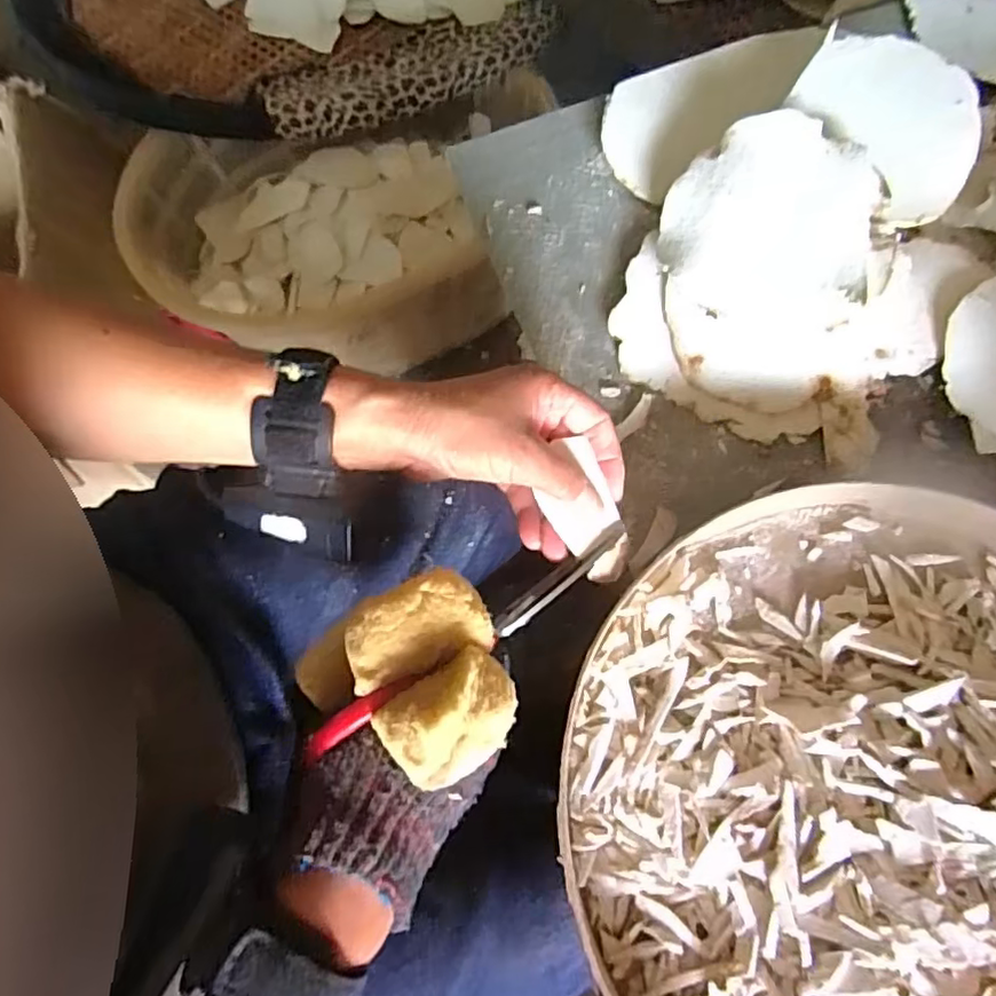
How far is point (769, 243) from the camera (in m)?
0.401
